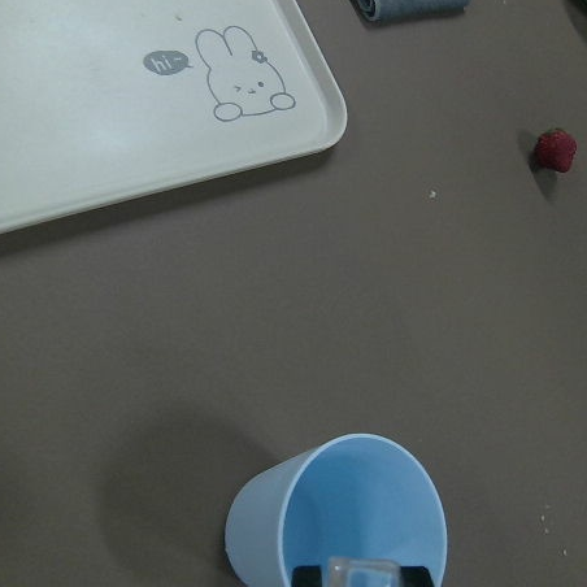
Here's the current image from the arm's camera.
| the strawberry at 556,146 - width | 2.9 cm |
